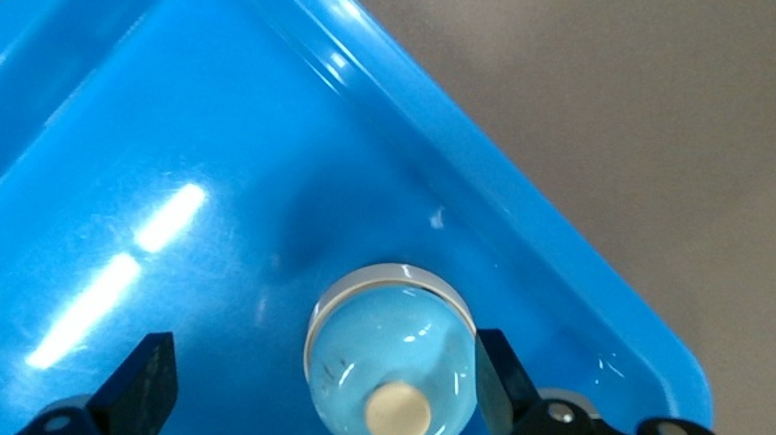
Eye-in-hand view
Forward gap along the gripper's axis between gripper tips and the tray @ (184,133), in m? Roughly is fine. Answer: 0.03
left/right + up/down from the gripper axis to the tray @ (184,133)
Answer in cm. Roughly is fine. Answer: 5 to the left, then 6 up
